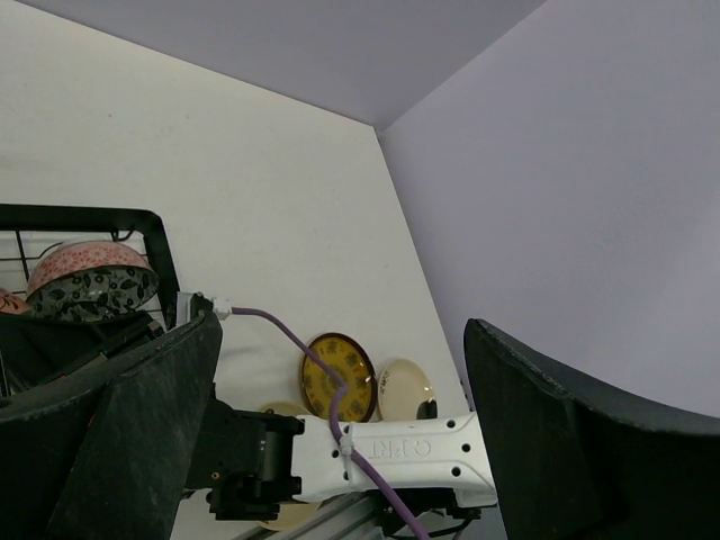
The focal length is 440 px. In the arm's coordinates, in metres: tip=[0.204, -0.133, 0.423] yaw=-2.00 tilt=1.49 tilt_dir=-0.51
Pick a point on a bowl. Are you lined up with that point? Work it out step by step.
Bowl: pixel (96, 280)
Going straight down, the gripper lands at: (45, 464)
Error right in the picture ~ -0.022 m, ignoring height (the point only appears right of the landing spot because of the viewpoint)
Error up in the picture ~ 0.179 m
Picture right, in the arm's axes = (cos(yaw), sin(yaw)) = (cos(-2.00), sin(-2.00)) = (-0.416, -0.909)
Picture up, in the arm's axes = (-sin(yaw), cos(yaw)) = (0.909, -0.416)
Move = error right * picture right + error up * picture up = -0.022 * (-0.416, -0.909) + 0.179 * (0.909, -0.416) = (0.172, -0.054) m
New position = tip + move = (0.204, -0.133) + (0.172, -0.054) = (0.376, -0.187) m
Length of the move = sqrt(0.172**2 + (-0.054)**2) = 0.180 m
Lined up (within 0.02 m)? 0.180 >= 0.02, so no
